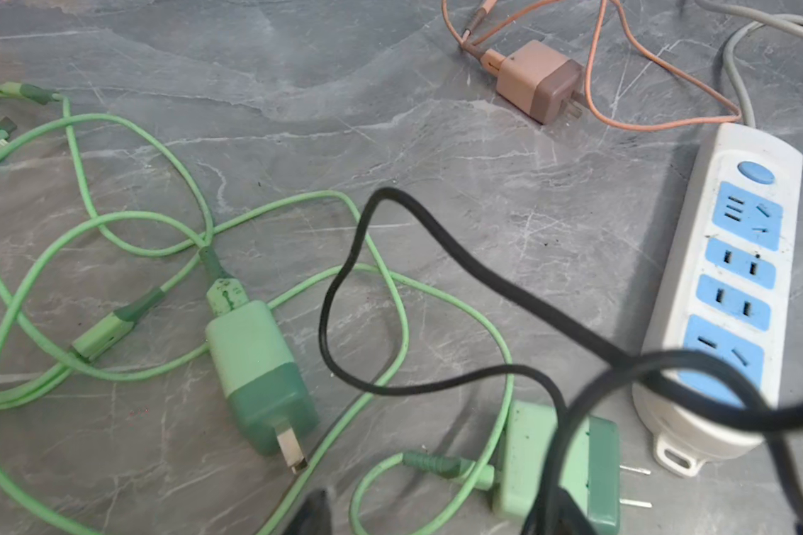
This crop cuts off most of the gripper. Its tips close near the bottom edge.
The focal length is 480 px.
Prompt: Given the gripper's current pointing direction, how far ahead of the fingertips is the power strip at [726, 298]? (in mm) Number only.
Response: 129

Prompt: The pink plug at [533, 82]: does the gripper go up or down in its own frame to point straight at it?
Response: up

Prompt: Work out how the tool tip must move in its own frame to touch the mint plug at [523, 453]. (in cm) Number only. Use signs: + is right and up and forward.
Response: [3.2, -6.4, 6.9]

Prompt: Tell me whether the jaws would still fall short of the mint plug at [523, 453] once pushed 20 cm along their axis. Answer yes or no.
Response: no

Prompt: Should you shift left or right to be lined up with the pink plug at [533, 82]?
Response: right

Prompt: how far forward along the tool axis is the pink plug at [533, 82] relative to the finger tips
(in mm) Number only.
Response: 258

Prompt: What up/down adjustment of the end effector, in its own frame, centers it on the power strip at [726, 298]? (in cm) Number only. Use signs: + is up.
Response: -3.6

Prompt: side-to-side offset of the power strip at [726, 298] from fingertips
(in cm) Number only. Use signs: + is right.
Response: 13.5

